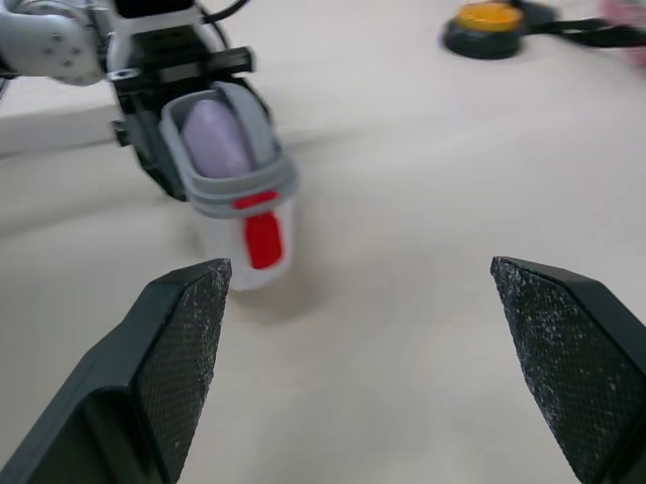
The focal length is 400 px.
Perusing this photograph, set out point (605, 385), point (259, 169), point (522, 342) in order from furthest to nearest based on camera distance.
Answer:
point (259, 169) → point (522, 342) → point (605, 385)

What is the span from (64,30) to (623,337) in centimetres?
33.9

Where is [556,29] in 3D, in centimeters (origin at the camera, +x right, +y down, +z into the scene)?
(25.6, -23.5, 43.0)

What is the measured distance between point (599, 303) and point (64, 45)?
33.6cm

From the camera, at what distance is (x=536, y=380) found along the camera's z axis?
8.3 cm

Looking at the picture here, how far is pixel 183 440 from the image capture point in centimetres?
7.2

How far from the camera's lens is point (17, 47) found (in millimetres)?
264

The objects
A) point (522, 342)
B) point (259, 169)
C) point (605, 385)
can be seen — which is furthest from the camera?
point (259, 169)

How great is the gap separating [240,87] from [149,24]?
0.234 feet

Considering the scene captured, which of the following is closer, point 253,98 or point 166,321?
point 166,321

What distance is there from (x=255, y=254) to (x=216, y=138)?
0.051 metres

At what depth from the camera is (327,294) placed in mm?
206

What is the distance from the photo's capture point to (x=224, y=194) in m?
0.153

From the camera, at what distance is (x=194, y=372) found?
76 mm

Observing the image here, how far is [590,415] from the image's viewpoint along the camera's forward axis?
66 mm

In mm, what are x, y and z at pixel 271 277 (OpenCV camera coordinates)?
(-25, 16, 179)

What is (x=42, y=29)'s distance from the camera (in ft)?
0.854

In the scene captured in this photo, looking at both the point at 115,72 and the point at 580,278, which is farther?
the point at 115,72

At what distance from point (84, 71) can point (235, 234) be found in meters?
0.219

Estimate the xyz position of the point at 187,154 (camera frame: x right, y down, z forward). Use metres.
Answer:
(-0.058, -0.037, 0.165)

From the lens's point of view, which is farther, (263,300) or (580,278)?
(263,300)

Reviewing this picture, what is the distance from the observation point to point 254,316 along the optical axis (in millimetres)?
197
